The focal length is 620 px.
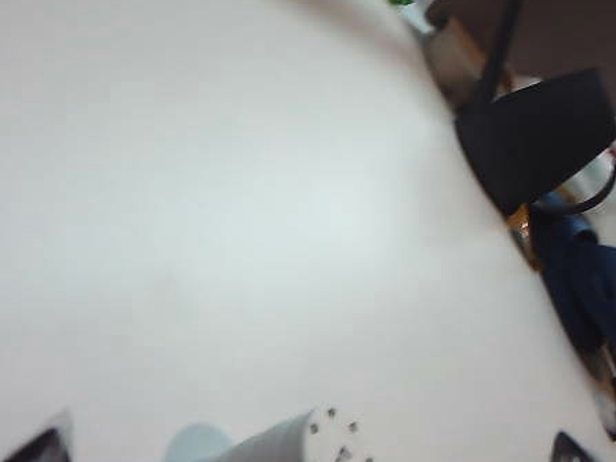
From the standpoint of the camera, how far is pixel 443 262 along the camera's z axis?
1.687 ft

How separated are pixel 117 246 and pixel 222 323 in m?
0.055

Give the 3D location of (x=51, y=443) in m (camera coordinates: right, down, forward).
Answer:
(-0.073, 0.061, 0.191)

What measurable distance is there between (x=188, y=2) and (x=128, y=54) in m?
0.084

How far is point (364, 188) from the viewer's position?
45.1cm

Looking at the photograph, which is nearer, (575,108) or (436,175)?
(436,175)

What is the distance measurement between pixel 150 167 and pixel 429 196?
0.338 meters

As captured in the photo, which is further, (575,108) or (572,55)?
(572,55)

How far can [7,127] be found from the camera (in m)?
0.227

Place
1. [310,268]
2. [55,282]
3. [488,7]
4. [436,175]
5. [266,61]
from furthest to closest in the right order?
1. [488,7]
2. [436,175]
3. [266,61]
4. [310,268]
5. [55,282]

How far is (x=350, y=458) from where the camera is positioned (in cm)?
20.5

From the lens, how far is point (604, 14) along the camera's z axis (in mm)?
972

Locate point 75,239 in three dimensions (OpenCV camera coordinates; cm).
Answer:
(-8.1, 0.3, 22.9)

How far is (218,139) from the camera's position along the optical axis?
32.8 cm

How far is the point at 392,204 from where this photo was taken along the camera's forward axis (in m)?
0.482

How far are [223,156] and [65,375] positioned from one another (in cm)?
15.0

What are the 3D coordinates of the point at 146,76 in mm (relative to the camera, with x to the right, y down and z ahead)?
(-76, -74, 304)

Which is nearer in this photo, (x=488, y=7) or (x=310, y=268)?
(x=310, y=268)

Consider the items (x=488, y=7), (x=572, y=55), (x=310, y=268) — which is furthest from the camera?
(x=572, y=55)

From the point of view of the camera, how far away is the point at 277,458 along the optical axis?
0.194 metres

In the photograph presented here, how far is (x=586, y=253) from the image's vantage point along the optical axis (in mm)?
759

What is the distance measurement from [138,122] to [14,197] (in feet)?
0.260

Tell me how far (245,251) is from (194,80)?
0.099 m
